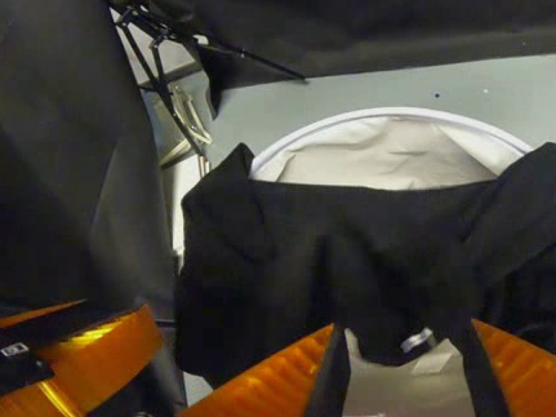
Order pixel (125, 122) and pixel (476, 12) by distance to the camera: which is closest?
pixel (476, 12)
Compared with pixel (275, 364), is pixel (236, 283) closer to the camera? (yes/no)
no
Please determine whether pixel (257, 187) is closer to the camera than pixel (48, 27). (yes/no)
yes
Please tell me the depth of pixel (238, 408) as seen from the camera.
0.103 meters
